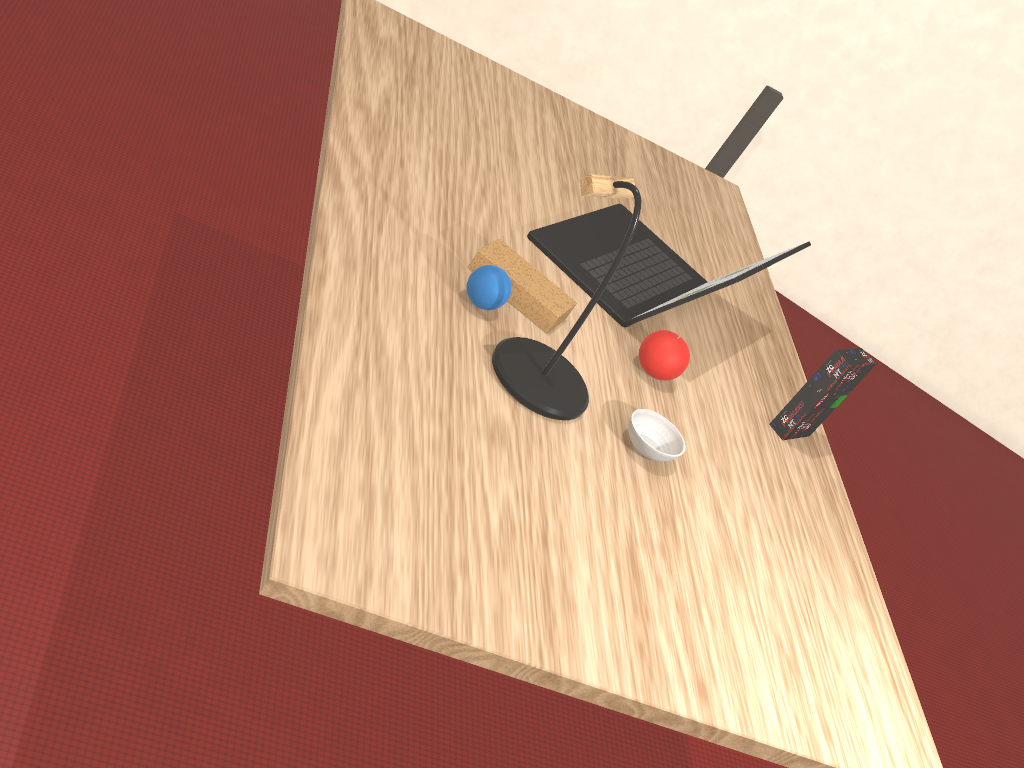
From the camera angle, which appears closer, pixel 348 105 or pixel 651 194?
pixel 348 105

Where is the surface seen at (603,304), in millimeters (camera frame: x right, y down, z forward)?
(149, -130, 2130)

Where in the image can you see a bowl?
(655, 436)

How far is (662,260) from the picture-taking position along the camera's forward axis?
235.5 centimetres

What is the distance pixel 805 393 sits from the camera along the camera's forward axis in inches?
82.45

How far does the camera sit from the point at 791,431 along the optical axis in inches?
83.39

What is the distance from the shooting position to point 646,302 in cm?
220.5

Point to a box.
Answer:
(527, 286)

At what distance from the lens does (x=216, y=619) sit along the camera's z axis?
7.781ft

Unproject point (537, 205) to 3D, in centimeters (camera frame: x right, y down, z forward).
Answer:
(4.5, -31.2, 228.3)

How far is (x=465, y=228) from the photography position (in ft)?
6.855

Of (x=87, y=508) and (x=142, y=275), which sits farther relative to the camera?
(x=142, y=275)

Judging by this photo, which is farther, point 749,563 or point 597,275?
point 597,275

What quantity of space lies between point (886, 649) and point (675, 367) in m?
0.516

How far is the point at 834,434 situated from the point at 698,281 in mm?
1979

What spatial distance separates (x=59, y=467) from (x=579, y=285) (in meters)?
1.048

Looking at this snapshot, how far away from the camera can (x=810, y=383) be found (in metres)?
2.087

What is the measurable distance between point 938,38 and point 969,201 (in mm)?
574

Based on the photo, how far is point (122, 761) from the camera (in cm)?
207.2
